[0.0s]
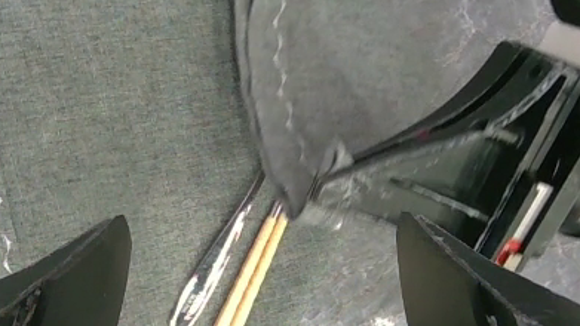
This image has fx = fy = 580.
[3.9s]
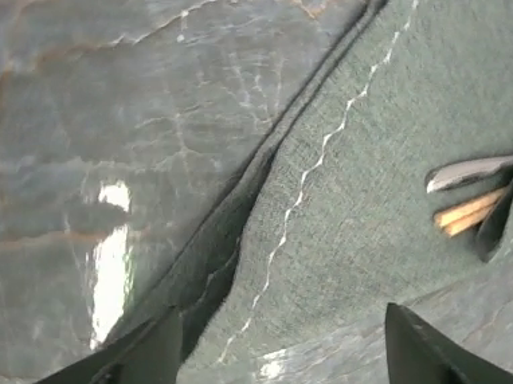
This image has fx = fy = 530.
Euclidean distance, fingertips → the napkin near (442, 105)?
21.9 centimeters
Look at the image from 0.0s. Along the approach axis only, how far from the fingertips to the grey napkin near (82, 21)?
18.1 centimeters
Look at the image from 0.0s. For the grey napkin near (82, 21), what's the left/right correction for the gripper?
left by 10.0 centimeters
